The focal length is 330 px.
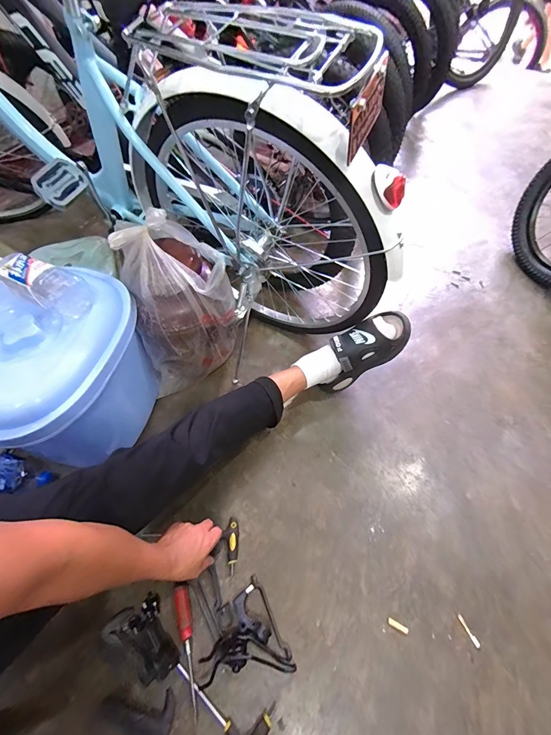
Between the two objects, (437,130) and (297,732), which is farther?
(437,130)

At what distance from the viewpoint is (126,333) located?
61.1cm

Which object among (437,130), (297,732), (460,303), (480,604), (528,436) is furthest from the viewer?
(437,130)

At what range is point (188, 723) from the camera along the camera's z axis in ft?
1.79

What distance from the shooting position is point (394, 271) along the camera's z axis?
583mm

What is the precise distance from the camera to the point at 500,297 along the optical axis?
3.361 ft

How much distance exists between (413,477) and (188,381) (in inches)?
24.11

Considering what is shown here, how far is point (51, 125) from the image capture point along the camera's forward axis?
1.01m

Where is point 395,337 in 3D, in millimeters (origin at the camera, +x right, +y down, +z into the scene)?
(258, -64, 711)

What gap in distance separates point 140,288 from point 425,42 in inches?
61.92

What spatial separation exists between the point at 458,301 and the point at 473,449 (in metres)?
0.50

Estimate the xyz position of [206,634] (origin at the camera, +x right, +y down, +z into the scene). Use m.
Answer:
(-0.126, 0.490, 0.606)

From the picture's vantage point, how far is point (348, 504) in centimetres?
72.2

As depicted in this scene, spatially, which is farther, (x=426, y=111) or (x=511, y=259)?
(x=426, y=111)

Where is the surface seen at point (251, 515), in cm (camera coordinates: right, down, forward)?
(-5.3, 31.9, 71.2)

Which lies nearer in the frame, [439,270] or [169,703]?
[169,703]

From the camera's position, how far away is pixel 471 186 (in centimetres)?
137.9

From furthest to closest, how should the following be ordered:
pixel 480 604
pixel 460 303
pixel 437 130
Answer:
pixel 437 130
pixel 460 303
pixel 480 604

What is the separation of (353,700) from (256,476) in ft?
1.34

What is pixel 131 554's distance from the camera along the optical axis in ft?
1.41

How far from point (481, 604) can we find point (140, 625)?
633 mm

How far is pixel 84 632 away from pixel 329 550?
485mm

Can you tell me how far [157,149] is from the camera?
0.63 m
